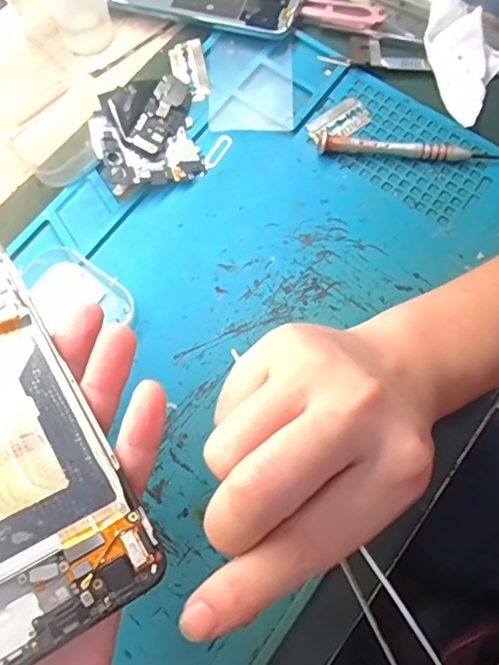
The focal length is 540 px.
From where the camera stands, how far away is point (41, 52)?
365 millimetres

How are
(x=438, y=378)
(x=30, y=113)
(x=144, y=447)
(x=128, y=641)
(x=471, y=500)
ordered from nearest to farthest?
(x=144, y=447), (x=438, y=378), (x=128, y=641), (x=30, y=113), (x=471, y=500)

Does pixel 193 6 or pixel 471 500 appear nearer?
pixel 193 6

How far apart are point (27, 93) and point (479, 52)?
30.0cm

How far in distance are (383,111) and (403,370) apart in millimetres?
211

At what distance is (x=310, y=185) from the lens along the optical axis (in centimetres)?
33.8

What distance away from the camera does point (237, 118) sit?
0.348 m

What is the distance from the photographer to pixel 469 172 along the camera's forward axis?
345 mm

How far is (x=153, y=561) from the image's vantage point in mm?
181

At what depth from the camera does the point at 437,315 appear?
251 millimetres

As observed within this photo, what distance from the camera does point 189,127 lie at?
34.2 cm

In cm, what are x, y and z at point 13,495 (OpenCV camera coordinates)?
(-8.1, 5.6, 18.1)

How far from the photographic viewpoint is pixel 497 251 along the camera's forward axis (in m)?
0.326

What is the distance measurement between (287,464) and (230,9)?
1.111 feet

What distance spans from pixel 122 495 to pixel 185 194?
20.3 centimetres

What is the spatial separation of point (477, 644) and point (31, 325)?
416 mm

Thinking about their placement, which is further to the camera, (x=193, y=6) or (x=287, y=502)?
(x=193, y=6)

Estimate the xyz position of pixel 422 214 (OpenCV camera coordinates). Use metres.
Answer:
(0.106, -0.072, 0.334)

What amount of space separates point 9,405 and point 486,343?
0.663 feet

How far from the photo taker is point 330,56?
1.203ft

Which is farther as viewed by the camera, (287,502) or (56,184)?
(56,184)

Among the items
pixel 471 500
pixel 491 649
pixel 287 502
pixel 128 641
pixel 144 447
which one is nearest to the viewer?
pixel 287 502

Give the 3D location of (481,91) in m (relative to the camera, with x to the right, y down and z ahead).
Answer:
(0.152, -0.158, 0.361)
